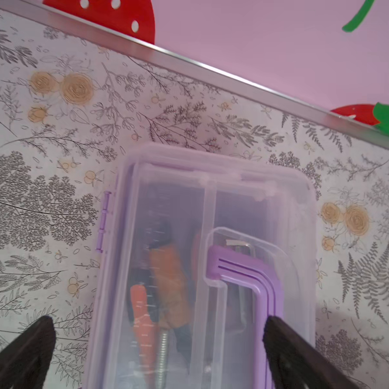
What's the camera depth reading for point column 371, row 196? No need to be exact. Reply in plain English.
The distance between the camera and point column 371, row 196 comes out to 355 mm.
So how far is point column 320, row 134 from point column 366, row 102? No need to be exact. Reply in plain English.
Going straight from point column 320, row 134 to point column 366, row 102 covers 75 mm.
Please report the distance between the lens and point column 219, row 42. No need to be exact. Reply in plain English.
From the lens, point column 219, row 42 is about 301 mm away.
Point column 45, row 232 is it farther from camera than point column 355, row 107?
No
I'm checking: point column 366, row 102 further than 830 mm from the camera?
No
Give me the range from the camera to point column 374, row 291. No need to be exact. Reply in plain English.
Point column 374, row 291 lies at roughly 328 mm from the camera.
